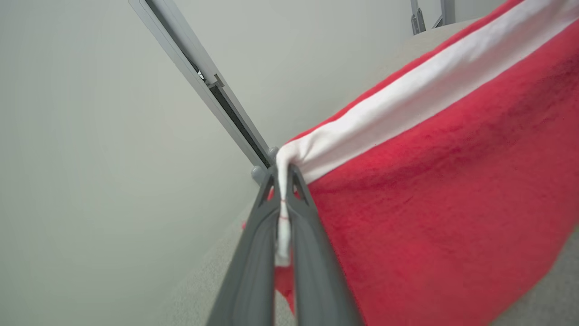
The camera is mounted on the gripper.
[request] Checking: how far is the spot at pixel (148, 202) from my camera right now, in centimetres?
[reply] About 40.4 cm.
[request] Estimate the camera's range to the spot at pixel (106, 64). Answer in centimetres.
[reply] I'd say 34.6 cm.
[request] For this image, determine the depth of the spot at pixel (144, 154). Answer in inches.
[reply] Looks like 15.5 in.
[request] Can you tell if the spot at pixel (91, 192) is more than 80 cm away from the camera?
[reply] no
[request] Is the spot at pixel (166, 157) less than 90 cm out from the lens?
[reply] yes
